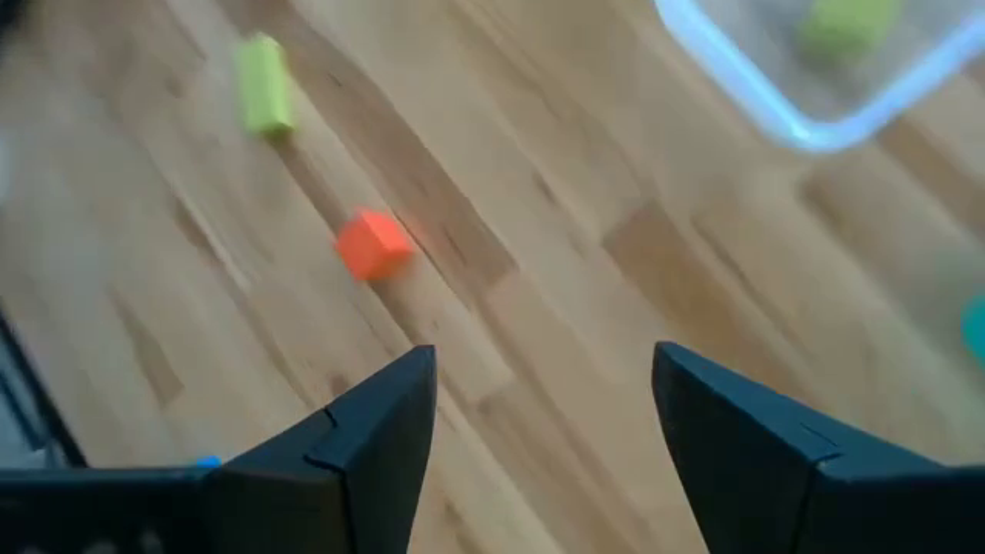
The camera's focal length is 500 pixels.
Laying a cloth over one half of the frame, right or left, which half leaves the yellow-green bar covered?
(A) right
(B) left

(B)

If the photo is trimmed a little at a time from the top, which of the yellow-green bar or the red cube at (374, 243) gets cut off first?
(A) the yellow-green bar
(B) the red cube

(A)

